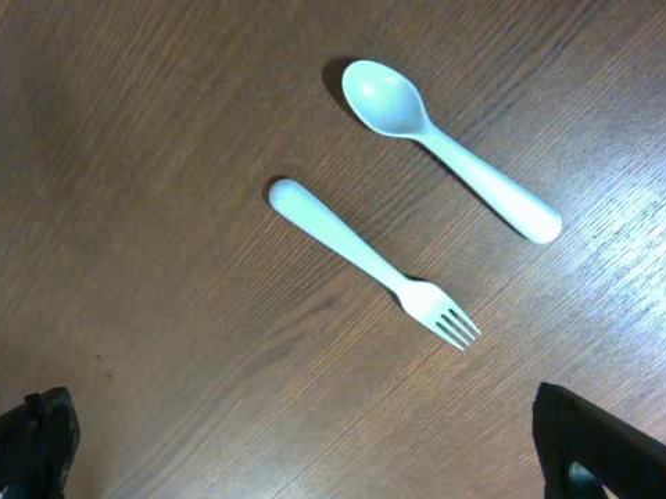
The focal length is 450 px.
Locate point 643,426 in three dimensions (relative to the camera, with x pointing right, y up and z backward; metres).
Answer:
(0.211, -0.121, -0.326)

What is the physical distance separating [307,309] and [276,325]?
24 millimetres

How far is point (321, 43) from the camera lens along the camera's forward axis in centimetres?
26.1

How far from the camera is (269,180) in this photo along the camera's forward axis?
0.28m

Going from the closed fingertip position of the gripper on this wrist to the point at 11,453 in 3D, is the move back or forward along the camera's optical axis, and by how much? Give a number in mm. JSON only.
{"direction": "back", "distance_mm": 24}

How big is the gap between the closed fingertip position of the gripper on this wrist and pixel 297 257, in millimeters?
205

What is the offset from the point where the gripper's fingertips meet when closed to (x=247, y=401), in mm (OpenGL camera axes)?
(-54, -77, -233)

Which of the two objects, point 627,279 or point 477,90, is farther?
point 627,279

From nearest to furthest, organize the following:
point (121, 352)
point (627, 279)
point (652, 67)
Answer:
point (652, 67), point (627, 279), point (121, 352)

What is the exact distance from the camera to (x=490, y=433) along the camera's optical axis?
33.1cm

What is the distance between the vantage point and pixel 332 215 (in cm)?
28.4

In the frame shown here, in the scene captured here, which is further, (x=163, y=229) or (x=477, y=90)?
(x=163, y=229)

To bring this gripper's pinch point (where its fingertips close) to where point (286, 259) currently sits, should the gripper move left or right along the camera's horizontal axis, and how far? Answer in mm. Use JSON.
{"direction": "left", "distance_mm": 22}

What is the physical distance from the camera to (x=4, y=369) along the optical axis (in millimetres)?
325

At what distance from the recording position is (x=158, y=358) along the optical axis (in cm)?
31.9

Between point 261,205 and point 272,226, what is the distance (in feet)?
0.05

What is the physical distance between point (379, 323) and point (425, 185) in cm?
9.7

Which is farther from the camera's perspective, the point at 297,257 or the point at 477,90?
the point at 297,257

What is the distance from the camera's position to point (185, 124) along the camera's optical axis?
0.898ft

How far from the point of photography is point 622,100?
269 millimetres

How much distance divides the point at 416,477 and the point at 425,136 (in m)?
0.25

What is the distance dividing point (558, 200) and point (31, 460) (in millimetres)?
291

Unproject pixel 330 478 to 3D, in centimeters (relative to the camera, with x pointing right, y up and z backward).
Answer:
(-0.2, -17.6, -34.5)

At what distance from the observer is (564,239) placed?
0.29m

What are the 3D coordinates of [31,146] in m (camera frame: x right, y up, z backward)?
(-0.199, 0.068, -0.278)

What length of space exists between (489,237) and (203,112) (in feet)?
0.64

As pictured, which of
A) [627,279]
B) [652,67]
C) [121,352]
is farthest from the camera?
[121,352]
